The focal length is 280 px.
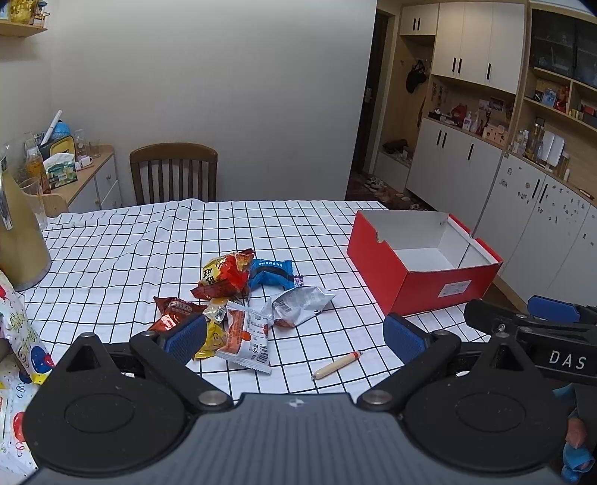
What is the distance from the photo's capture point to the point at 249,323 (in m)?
0.374

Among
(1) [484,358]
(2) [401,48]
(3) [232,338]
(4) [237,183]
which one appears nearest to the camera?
(1) [484,358]

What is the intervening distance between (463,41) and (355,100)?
1.475 metres

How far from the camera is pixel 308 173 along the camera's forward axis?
4.794 feet

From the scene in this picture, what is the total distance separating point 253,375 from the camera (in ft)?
1.123

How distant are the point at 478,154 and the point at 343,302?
6.670ft

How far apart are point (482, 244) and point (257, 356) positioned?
51.0 cm

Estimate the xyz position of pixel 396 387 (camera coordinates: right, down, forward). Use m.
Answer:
(0.027, 0.037, 0.064)

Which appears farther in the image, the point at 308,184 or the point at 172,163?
the point at 308,184

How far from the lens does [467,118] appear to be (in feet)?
6.705

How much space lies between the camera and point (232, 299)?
16.44 inches

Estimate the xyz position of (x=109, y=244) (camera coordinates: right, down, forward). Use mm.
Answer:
(-416, -11, 525)

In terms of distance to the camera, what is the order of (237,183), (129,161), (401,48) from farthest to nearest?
(401,48) → (237,183) → (129,161)

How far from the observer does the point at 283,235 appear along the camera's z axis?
2.088 ft

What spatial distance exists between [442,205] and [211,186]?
1979 millimetres

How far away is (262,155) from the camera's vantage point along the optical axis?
1322 mm

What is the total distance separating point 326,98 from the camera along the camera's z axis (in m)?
1.243

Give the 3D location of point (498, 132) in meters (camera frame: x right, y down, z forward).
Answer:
(1.630, -0.940, 1.665)

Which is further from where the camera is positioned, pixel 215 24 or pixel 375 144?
pixel 375 144

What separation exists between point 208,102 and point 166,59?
0.973 ft

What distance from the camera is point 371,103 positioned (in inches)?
111.51

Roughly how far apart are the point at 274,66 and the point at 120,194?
963mm
